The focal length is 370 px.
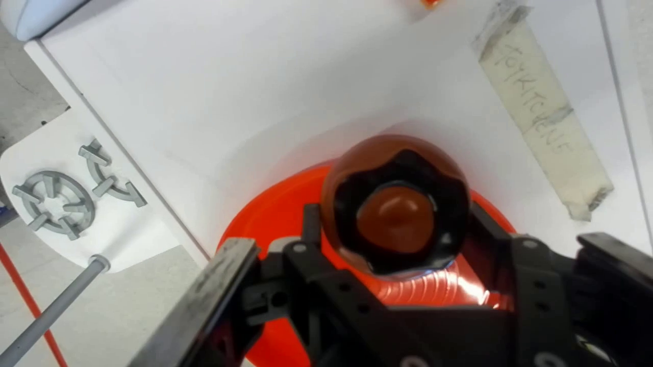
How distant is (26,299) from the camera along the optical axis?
1.45 meters

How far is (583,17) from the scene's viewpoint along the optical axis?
16.2 centimetres

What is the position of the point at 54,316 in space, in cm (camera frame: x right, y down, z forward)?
(-44.9, 22.2, 62.1)

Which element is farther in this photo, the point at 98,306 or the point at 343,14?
the point at 98,306

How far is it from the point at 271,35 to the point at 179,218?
0.13 metres

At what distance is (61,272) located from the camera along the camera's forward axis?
1387mm

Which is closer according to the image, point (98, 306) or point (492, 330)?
point (492, 330)

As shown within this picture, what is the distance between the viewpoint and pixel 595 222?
0.21m

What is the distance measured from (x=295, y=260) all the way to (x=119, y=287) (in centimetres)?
152.5

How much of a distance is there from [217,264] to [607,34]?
0.19 metres

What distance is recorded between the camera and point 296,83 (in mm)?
189

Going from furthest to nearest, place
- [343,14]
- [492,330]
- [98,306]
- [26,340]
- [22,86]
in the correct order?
[98,306]
[22,86]
[26,340]
[343,14]
[492,330]

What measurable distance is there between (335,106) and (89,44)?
0.13m

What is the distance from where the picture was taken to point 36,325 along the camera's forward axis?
594 mm

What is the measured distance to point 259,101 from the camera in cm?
19.5

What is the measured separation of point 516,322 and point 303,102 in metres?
0.14

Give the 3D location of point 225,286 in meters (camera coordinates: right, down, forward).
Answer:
(-0.027, 0.028, 0.101)

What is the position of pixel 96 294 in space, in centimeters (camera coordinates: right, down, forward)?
(-86.8, 42.3, 141.8)

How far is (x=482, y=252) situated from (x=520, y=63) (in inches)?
3.68

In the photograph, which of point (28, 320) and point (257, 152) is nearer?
point (257, 152)

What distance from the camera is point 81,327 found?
1505 millimetres

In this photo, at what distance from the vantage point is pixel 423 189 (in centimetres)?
13.9

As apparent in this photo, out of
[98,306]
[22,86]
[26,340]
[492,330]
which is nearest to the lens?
[492,330]
